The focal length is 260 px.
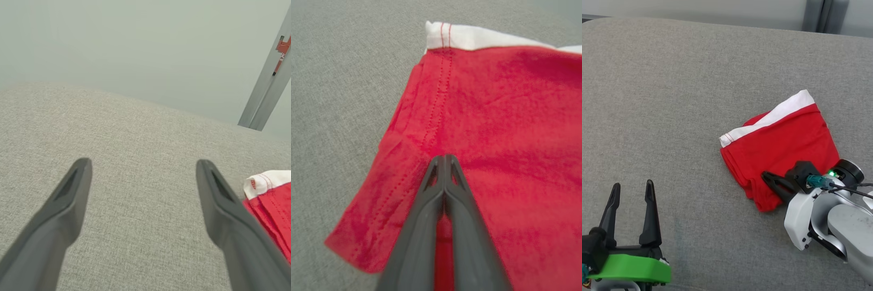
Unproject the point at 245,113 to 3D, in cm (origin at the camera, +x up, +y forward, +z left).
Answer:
(9.3, 77.0, -29.4)

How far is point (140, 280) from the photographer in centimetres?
19.6

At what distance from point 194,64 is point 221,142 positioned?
1.313 ft

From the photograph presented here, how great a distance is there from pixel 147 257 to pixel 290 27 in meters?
0.67

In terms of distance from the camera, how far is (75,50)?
0.77 metres

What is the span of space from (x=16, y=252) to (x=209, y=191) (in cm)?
6.1

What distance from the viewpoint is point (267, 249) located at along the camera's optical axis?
0.217 feet

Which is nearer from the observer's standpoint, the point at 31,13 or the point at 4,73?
the point at 31,13

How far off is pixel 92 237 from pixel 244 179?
0.20m

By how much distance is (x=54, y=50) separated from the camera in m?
0.78

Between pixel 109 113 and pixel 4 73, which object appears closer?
pixel 109 113

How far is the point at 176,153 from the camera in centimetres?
33.7

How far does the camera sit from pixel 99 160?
297mm

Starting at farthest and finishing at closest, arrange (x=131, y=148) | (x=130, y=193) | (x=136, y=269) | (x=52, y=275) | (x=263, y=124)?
(x=263, y=124) → (x=131, y=148) → (x=130, y=193) → (x=136, y=269) → (x=52, y=275)

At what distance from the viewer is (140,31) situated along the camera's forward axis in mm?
708

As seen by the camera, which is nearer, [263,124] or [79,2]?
[79,2]

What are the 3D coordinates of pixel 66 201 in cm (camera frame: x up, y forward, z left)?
(-1.8, 8.0, 2.5)

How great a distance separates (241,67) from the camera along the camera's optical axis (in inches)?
27.81

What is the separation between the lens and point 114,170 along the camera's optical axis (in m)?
0.29

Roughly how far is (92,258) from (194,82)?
638 mm

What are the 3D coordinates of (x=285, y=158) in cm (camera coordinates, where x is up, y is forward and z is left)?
(-1.9, 39.0, -20.8)

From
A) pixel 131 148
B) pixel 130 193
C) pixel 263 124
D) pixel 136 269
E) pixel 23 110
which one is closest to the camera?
pixel 136 269

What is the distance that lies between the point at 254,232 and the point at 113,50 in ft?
2.45
